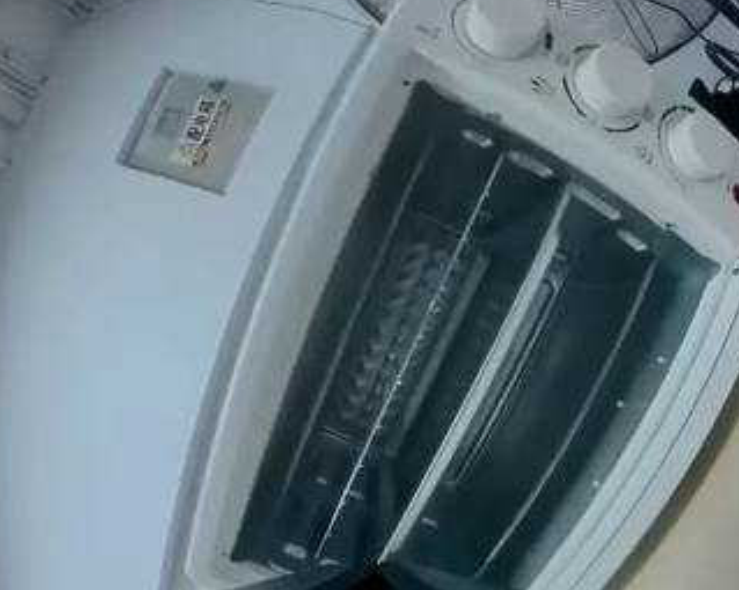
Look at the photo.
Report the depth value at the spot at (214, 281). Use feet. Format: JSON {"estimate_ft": 4.0}
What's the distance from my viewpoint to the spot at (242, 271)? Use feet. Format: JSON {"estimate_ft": 4.0}
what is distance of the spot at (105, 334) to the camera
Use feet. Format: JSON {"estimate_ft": 4.0}
